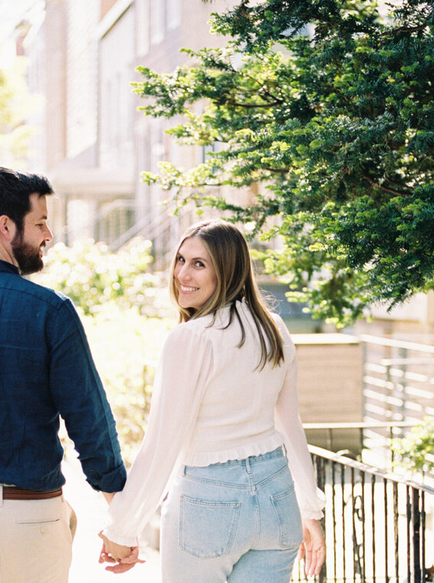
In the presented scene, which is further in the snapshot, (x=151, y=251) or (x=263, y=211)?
(x=151, y=251)

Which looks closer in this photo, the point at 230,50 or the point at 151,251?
the point at 230,50

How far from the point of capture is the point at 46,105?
4526cm

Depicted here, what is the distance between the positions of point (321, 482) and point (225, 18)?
2382 millimetres

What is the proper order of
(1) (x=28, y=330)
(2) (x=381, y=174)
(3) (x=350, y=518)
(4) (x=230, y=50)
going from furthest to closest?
(3) (x=350, y=518)
(4) (x=230, y=50)
(2) (x=381, y=174)
(1) (x=28, y=330)

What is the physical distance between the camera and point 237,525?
11.6 ft

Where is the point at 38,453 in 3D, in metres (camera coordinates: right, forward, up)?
(-0.52, 3.50, -0.47)

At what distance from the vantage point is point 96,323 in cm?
1357

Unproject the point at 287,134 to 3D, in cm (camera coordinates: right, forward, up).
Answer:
(26, 452, 59)

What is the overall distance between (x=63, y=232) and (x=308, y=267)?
34.4 m

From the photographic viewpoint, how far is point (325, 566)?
5.68 meters

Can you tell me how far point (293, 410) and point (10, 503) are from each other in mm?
945

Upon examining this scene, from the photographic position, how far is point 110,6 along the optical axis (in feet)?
118

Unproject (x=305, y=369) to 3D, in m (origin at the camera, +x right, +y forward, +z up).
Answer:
(1.02, 13.83, -0.90)

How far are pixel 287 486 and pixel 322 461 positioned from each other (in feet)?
8.06

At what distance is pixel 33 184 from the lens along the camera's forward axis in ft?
12.1

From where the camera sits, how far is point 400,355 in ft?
47.8

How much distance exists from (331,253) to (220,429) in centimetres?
139

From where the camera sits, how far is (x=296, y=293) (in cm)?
588

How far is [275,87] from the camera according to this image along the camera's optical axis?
521 centimetres

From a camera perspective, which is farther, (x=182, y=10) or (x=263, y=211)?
(x=182, y=10)

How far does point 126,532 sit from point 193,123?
239 cm

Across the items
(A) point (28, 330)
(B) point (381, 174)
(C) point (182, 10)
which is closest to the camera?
(A) point (28, 330)
